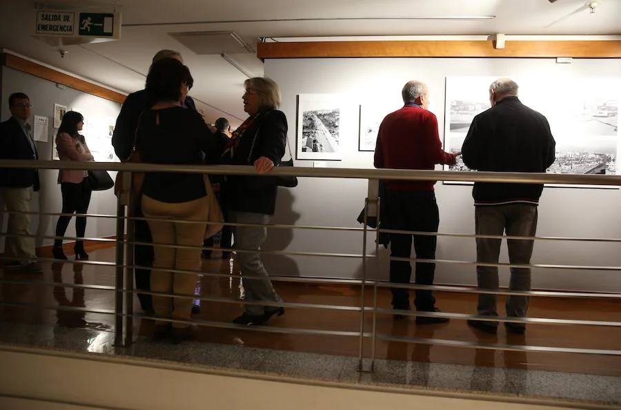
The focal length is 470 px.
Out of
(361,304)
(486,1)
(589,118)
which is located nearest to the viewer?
(361,304)

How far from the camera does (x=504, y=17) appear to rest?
406cm

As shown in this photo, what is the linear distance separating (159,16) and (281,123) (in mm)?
2535

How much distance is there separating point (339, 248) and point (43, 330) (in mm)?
2779

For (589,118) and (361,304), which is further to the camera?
(589,118)

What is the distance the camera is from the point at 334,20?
427 centimetres

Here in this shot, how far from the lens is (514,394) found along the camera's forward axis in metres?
2.02

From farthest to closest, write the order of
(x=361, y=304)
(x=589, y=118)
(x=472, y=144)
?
(x=589, y=118), (x=472, y=144), (x=361, y=304)

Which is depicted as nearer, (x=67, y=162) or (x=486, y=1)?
(x=67, y=162)

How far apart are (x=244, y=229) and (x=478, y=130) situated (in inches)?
62.7

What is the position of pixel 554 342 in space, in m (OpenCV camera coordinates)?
(1.43, 0.80, 2.78)

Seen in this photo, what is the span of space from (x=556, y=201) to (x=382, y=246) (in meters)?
1.68

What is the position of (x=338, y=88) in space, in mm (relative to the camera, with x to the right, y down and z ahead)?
(277, -1161, 4715)

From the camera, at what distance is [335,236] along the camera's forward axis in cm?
474

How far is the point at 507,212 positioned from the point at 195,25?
134 inches

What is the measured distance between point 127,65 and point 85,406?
508 cm

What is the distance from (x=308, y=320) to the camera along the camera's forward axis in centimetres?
308

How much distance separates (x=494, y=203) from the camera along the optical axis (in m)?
2.89

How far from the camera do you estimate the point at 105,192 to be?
26.9 ft

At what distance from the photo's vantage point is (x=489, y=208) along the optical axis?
2.95 m

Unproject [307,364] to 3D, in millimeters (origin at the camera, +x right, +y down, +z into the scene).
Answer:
(-15, 761, 2264)

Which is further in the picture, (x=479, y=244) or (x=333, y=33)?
(x=333, y=33)

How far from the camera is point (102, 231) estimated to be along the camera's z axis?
8062 mm
